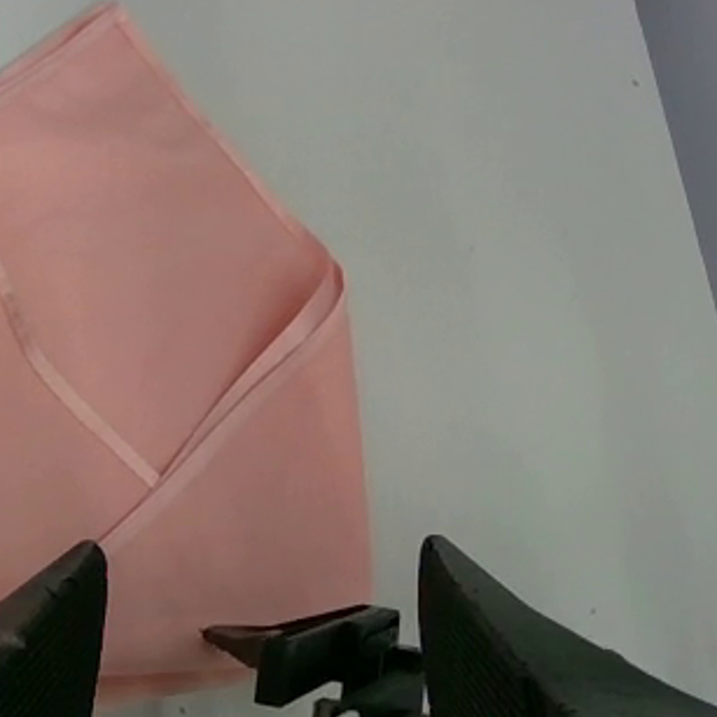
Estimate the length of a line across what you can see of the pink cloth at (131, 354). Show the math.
Physical size ≈ 32.8 cm
Endpoints: (131, 26), (131, 694)
Size in the image = 694 − 26 = 668 px
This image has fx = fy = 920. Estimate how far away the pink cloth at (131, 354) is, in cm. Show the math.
Distance = focal length × physical size / size in the image = 920 × 32.8 / 668 = 45.2 cm
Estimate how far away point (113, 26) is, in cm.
46.1
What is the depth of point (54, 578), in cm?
12.5
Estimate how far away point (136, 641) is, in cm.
40.6
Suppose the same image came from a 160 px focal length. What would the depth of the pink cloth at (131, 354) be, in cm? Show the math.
Distance = focal length × physical size / size in the image = 160 × 32.8 / 668 = 7.9 cm
